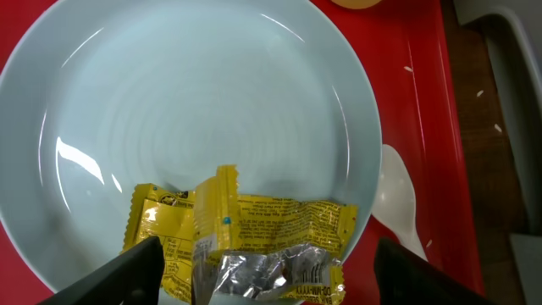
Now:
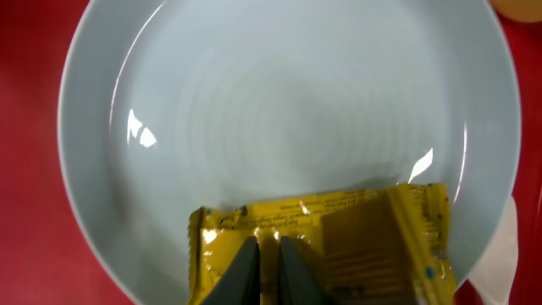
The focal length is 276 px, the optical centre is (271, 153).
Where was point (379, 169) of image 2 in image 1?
[282, 154]
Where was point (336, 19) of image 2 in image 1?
[209, 46]
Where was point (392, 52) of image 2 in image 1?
[264, 58]
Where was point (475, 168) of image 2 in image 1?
[355, 131]
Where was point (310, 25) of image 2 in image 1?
[189, 56]
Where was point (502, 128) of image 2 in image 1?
[363, 94]
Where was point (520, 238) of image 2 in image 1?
[418, 175]
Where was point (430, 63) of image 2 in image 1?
[297, 58]
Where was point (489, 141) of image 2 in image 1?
[358, 106]
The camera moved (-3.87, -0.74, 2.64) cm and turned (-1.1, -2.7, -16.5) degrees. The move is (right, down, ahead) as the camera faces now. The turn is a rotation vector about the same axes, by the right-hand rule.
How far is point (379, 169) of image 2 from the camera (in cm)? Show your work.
Match in image 1: (282, 154)
Lens distortion: small
Corrected for the turn = (282, 154) rotated by (1.1, 2.7, 16.5) degrees = (295, 154)
Disparity in x = 295 - 379 = -84 px
Pixels from centre = 295 - 271 = 24 px
Depth = (focal length × move right - pixels from centre × move ahead) / disparity = (276 × (-3.87) - 24 × 2.64) / (-84) = (-1068.12 - 63.36) / (-84) = -1131.48 / (-84) = 13.5 cm
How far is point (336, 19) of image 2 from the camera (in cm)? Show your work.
Match in image 1: (209, 46)
Lens distortion: small
Corrected for the turn = (209, 46) rotated by (1.1, 2.7, 16.5) degrees = (256, 29)
Disparity in x = 256 - 336 = -80 px
Pixels from centre = 256 - 271 = -15 px
Depth = (focal length × move right - pixels from centre × move ahead) / disparity = (276 × (-3.87) - (-15) × 2.64) / (-80) = (-1068.12 - (-39.6)) / (-80) = -1028.52 / (-80) = 12.9 cm
